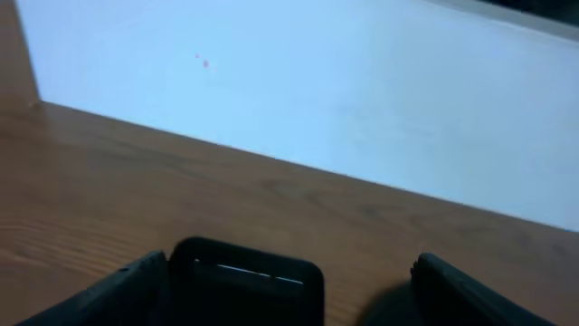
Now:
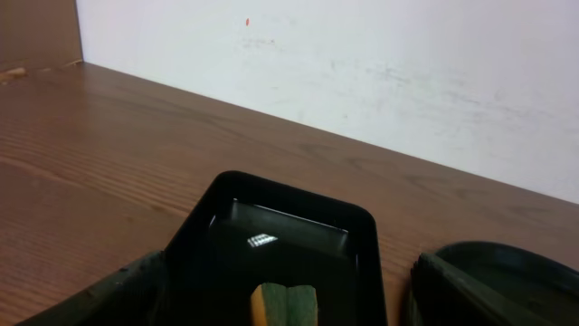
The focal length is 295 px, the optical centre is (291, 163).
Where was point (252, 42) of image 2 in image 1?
[212, 82]
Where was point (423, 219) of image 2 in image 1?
[375, 255]
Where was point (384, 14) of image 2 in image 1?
[338, 57]
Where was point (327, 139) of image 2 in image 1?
[290, 171]
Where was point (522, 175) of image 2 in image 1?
[472, 194]
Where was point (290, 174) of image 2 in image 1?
[252, 220]
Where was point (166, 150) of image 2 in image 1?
[129, 208]
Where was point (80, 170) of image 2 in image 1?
[43, 245]
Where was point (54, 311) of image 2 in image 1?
on the gripper
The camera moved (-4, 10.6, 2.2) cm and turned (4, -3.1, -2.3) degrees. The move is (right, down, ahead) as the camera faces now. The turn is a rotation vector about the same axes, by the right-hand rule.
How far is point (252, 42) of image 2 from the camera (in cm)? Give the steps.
Match in image 1: (212, 82)
Lens distortion: small
Without the rotation = (212, 82) rotated by (-4, 3.1, 2.3) degrees = (233, 102)
Shift in y = 102 - 42 = 60 px
Pixels from centre = 102 - 163 = -61 px
Depth = (focal length * move down - pixels from centre * move ahead) / shift = (295 * 10.6 - (-61) * 2.2) / 60 = (3127 - (-134.2)) / 60 = 3261.2 / 60 = 54.4 cm
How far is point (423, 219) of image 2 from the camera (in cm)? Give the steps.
Match in image 1: (375, 255)
Lens distortion: small
Without the rotation = (375, 255) rotated by (-4, 3.1, 2.3) degrees = (391, 284)
Shift in y = 284 - 219 = 65 px
Pixels from centre = 284 - 163 = 121 px
Depth = (focal length * move down - pixels from centre * move ahead) / shift = (295 * 10.6 - 121 * 2.2) / 65 = (3127 - 266.2) / 65 = 2860.8 / 65 = 44.0 cm
